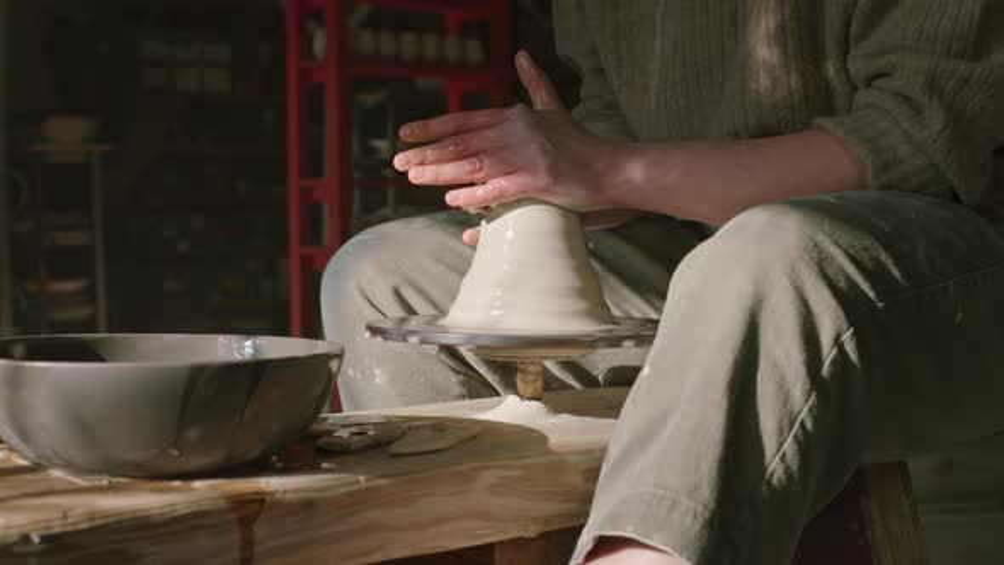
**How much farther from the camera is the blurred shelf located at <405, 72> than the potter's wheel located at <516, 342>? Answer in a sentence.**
The distance from the camera to the blurred shelf located at <405, 72> exceeds that to the potter's wheel located at <516, 342> by 8.4 ft.

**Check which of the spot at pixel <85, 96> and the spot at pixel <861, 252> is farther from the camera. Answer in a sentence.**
Between the spot at pixel <85, 96> and the spot at pixel <861, 252>, the greater distance from the camera belongs to the spot at pixel <85, 96>.

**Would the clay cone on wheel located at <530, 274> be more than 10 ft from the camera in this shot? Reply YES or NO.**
NO.

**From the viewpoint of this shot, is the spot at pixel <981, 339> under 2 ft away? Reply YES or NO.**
NO.

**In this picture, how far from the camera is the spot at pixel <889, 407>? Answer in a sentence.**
Along the camera's viewing axis, the spot at pixel <889, 407> is 4.6 ft out.

